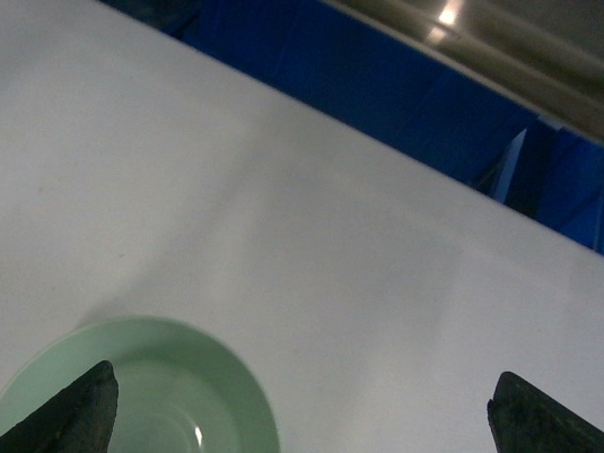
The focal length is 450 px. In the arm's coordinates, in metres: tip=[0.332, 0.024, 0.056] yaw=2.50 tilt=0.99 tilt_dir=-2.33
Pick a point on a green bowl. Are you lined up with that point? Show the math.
Green bowl: pixel (178, 438)
Spot straight below the gripper: (233, 440)
Error right in the picture ≈ -0.026 m
Error up in the picture ≈ 0.000 m
Picture right, in the arm's axes = (cos(yaw), sin(yaw)) = (cos(2.50), sin(2.50)) = (-0.801, 0.598)
Picture up, in the arm's axes = (-sin(yaw), cos(yaw)) = (-0.598, -0.801)
Move = error right * picture right + error up * picture up = -0.026 * (-0.801, 0.598) + 0.000 * (-0.598, -0.801) = (0.021, -0.016) m
New position = tip + move = (0.332, 0.024) + (0.021, -0.016) = (0.353, 0.008) m
Length of the move = sqrt(0.021^2 + (-0.016)^2) = 0.026 m
Lined up (within 0.02 m)? 0.026 >= 0.02, so no
